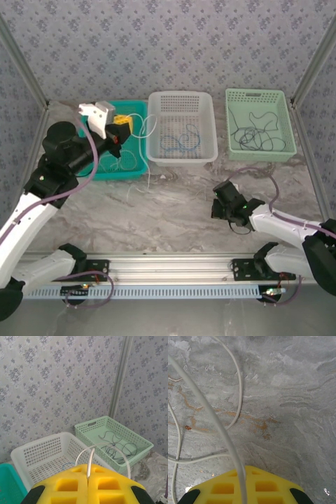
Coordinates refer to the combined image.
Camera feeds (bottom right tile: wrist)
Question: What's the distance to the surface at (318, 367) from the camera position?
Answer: roughly 3.5 inches

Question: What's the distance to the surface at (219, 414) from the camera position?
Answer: roughly 3.9 inches

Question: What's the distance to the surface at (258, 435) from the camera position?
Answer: roughly 3.7 inches

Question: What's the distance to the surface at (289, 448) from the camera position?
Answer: roughly 3.6 inches

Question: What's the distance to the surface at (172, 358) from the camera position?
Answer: roughly 4.1 inches

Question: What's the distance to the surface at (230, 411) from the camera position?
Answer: roughly 3.8 inches

